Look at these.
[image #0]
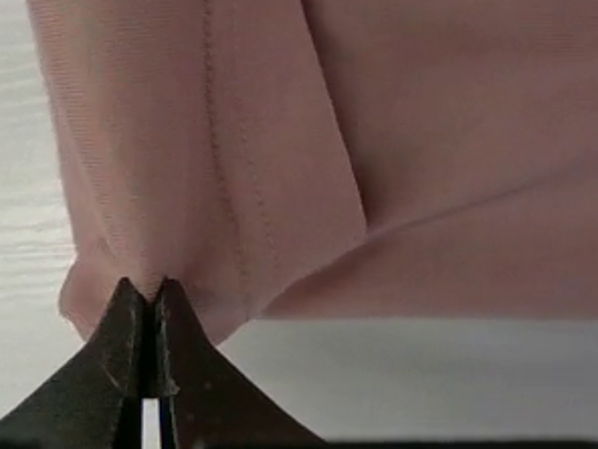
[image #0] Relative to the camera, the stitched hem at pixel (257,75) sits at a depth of 16.5 centimeters.
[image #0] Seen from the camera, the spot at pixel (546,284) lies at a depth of 17.9 centimeters.
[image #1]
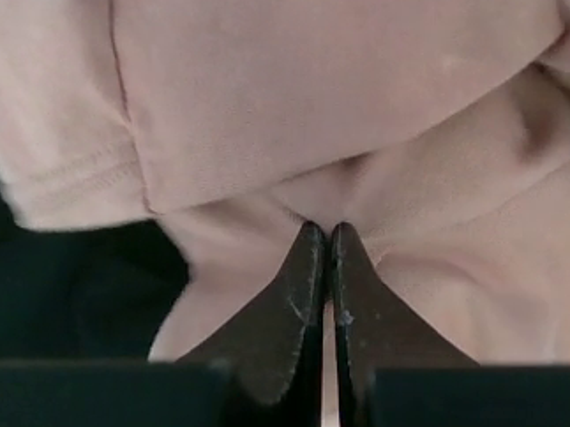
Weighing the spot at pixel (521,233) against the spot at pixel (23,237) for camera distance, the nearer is the spot at pixel (521,233).
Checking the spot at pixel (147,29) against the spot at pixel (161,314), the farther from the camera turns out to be the spot at pixel (161,314).
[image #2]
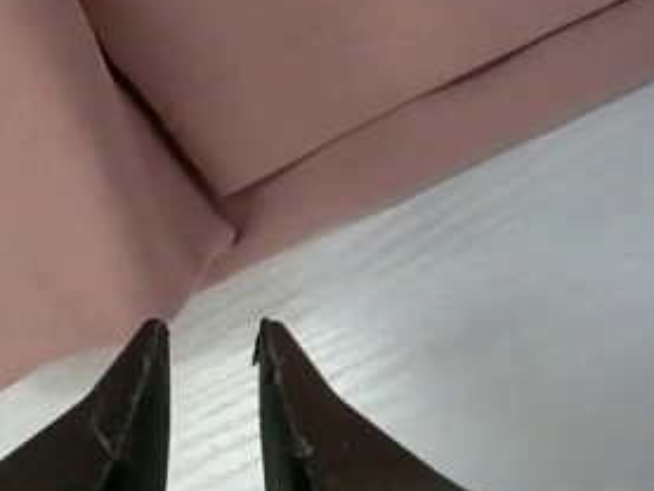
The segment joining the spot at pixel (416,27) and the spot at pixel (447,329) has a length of 7.3 centimeters.
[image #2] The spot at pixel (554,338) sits 22.6 centimeters from the camera.
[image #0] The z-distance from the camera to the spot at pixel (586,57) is 17.0 centimeters.
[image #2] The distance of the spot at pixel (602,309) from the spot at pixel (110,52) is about 13.4 centimeters.
